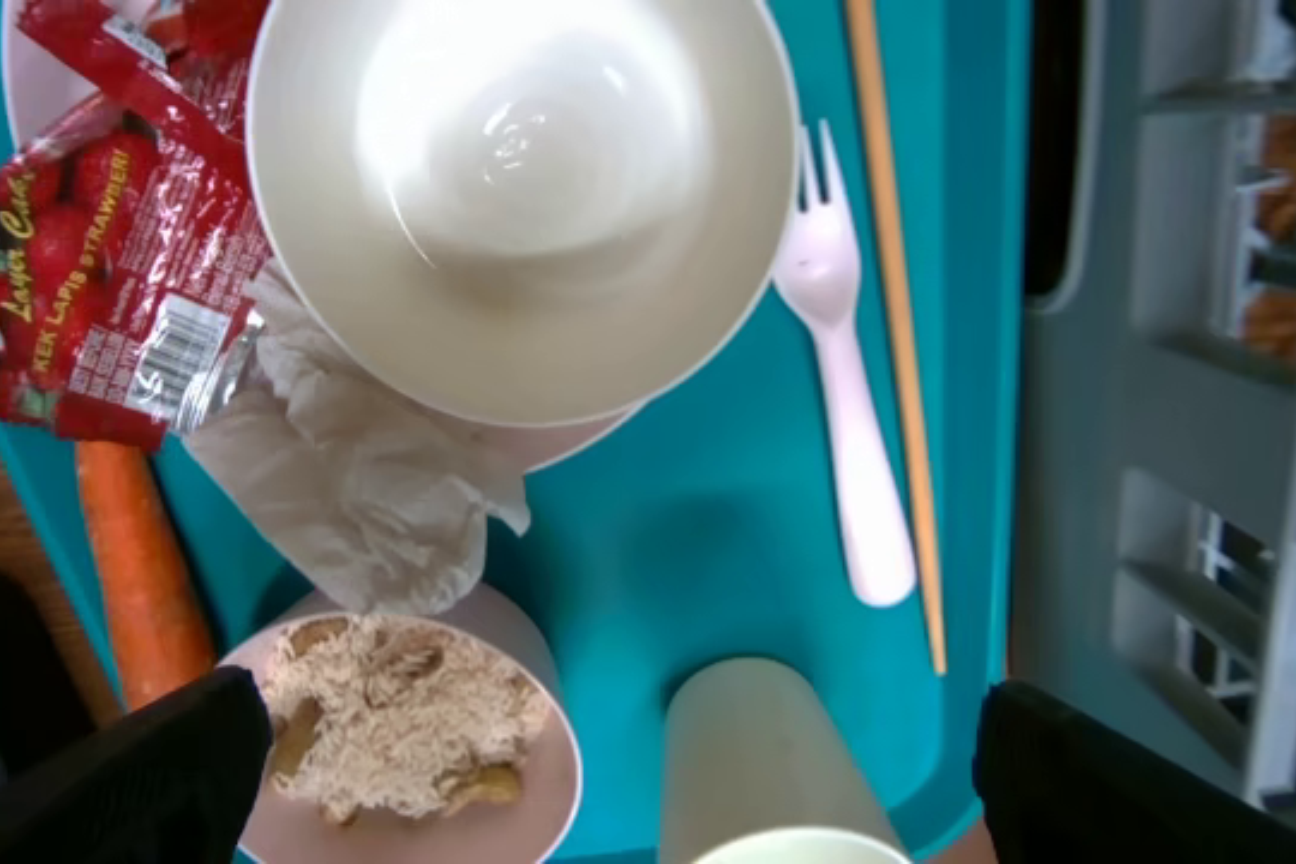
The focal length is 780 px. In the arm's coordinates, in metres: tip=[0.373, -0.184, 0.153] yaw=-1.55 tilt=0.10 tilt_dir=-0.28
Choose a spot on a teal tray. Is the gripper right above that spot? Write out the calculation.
Teal tray: pixel (673, 572)
Where the gripper would land: (608, 426)
Gap right in the image: about 0.022 m
Gap up in the image: about -0.073 m
Image right, in the arm's axes = (cos(yaw), sin(yaw)) = (cos(-1.55), sin(-1.55)) = (0.021, -1.000)
Image up, in the arm's axes = (-sin(yaw), cos(yaw)) = (1.000, 0.021)
Move = gap right * image right + gap up * image up = 0.022 * (0.021, -1.000) + (-0.073) * (1.000, 0.021) = (-0.073, -0.024) m
Target = tip + move = (0.373, -0.184) + (-0.073, -0.024) = (0.300, -0.208) m
Distance to move = sqrt((-0.073)^2 + (-0.024)^2) = 0.077 m
Lined up (within 0.02 m)? 0.077 >= 0.02, so no
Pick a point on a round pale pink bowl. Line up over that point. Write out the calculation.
Round pale pink bowl: pixel (502, 826)
Where the gripper would land: (608, 426)
Gap right in the image: about -0.035 m
Gap up in the image: about -0.157 m
Image right, in the arm's axes = (cos(yaw), sin(yaw)) = (cos(-1.55), sin(-1.55)) = (0.021, -1.000)
Image up, in the arm's axes = (-sin(yaw), cos(yaw)) = (1.000, 0.021)
Move = gap right * image right + gap up * image up = -0.035 * (0.021, -1.000) + (-0.157) * (1.000, 0.021) = (-0.158, 0.032) m
Target = tip + move = (0.373, -0.184) + (-0.158, 0.032) = (0.215, -0.152) m
Distance to move = sqrt((-0.158)^2 + 0.032^2) = 0.161 m
Already lined up (within 0.02 m)? 0.161 >= 0.02, so no
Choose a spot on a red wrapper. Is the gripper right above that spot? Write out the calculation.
Red wrapper: pixel (85, 310)
Where the gripper would land: (608, 426)
Gap right in the image: about -0.134 m
Gap up in the image: about 0.023 m
Image right, in the arm's axes = (cos(yaw), sin(yaw)) = (cos(-1.55), sin(-1.55)) = (0.021, -1.000)
Image up, in the arm's axes = (-sin(yaw), cos(yaw)) = (1.000, 0.021)
Move = gap right * image right + gap up * image up = -0.134 * (0.021, -1.000) + 0.023 * (1.000, 0.021) = (0.020, 0.134) m
Target = tip + move = (0.373, -0.184) + (0.020, 0.134) = (0.393, -0.050) m
Distance to move = sqrt(0.020^2 + 0.134^2) = 0.135 m
Lined up (within 0.02 m)? 0.135 >= 0.02, so no
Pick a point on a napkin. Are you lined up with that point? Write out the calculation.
Napkin: pixel (368, 483)
Where the gripper would land: (608, 426)
Gap right in the image: about -0.058 m
Gap up in the image: about -0.014 m
Image right, in the arm's axes = (cos(yaw), sin(yaw)) = (cos(-1.55), sin(-1.55)) = (0.021, -1.000)
Image up, in the arm's axes = (-sin(yaw), cos(yaw)) = (1.000, 0.021)
Move = gap right * image right + gap up * image up = -0.058 * (0.021, -1.000) + (-0.014) * (1.000, 0.021) = (-0.015, 0.058) m
Target = tip + move = (0.373, -0.184) + (-0.015, 0.058) = (0.358, -0.126) m
Distance to move = sqrt((-0.015)^2 + 0.058^2) = 0.060 m
Lined up (within 0.02 m)? 0.060 >= 0.02, so no
